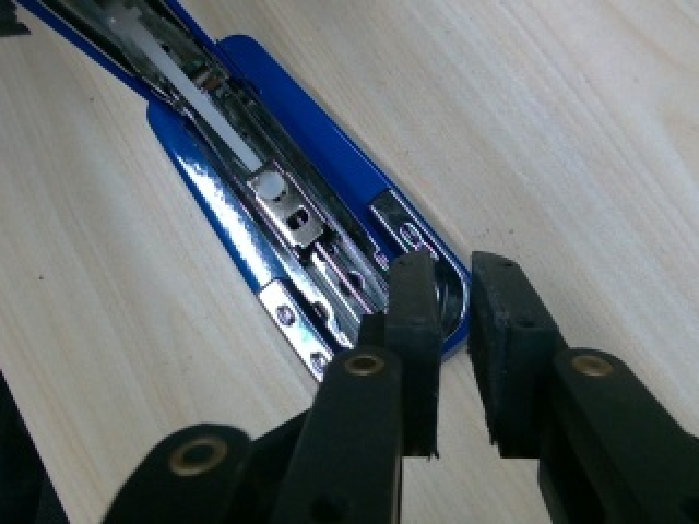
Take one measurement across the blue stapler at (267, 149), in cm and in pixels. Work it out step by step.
Physical size ≈ 5.2 cm
Edges: (198, 204), (320, 108)
Size in the image = √((320 − 198)² + (204 − 108)²) = 155 px
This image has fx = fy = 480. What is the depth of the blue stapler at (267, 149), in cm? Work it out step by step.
Depth = focal length × physical size ÷ size in the image = 480 × 5.2 ÷ 155 = 16.1 cm
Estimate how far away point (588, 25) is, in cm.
16.6
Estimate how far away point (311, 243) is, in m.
0.147
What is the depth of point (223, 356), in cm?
16.1
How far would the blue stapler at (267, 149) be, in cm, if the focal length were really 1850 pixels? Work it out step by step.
Depth = focal length × physical size ÷ size in the image = 1850 × 5.2 ÷ 155 = 62.1 cm
